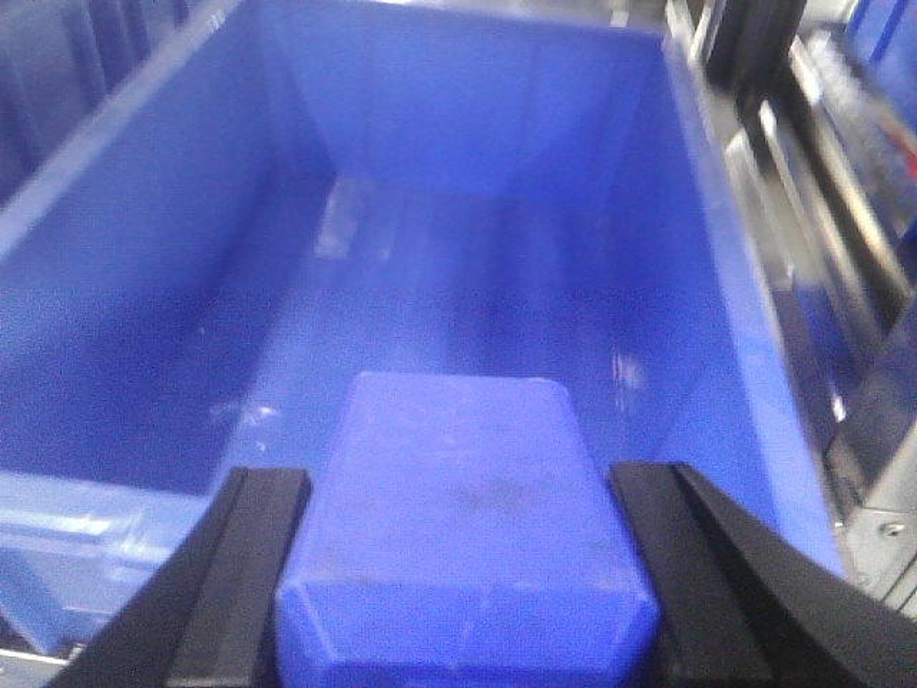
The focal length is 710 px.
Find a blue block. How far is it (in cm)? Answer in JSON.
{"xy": [463, 555], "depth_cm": 7.8}
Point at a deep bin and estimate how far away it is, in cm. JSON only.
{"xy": [333, 189], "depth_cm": 64.6}
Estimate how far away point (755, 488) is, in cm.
27.0
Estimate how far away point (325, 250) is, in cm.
58.7
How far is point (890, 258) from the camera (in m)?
0.63
